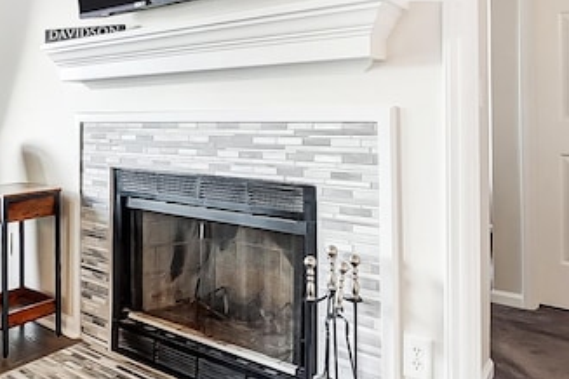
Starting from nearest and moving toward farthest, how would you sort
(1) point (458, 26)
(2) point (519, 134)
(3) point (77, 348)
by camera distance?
(1) point (458, 26)
(3) point (77, 348)
(2) point (519, 134)

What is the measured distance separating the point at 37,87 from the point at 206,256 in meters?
1.19

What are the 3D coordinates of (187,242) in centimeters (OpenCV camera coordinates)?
(-39, 21, 204)

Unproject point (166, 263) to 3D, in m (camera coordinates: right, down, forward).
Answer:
(-0.49, 0.30, 2.10)

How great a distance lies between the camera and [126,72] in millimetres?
1856

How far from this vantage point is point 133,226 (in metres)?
2.10

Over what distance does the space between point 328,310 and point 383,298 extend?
0.16 m

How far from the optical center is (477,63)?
1413mm

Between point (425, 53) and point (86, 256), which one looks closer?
point (425, 53)

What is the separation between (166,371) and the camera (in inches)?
77.6

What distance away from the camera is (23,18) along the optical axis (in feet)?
7.75

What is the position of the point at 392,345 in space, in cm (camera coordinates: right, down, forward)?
(28, 42, 148)

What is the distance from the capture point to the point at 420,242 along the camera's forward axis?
4.71 feet

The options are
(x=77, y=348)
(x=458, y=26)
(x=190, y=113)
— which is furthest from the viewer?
(x=77, y=348)

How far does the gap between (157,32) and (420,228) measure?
3.37ft

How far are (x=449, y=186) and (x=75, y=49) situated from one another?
57.9 inches

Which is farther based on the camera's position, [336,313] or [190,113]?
[190,113]

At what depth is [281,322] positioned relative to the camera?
1.81 m

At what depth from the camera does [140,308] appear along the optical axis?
2.11 meters

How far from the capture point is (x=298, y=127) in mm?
1580

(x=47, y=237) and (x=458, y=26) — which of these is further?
(x=47, y=237)

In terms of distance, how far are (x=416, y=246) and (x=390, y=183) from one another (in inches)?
7.1

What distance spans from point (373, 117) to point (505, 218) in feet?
5.64
